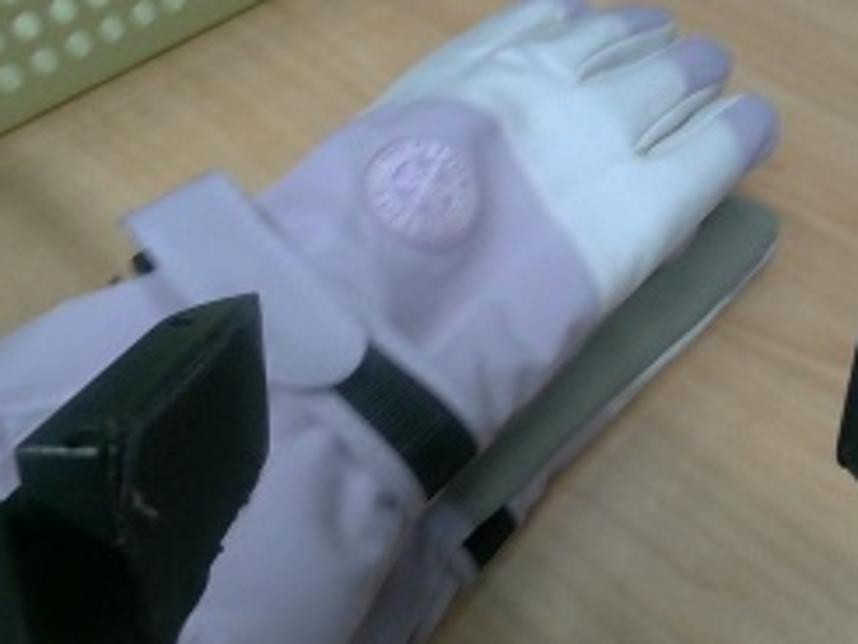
The true width of the round emblem is 3cm.
The camera depth at the round emblem is 18cm.
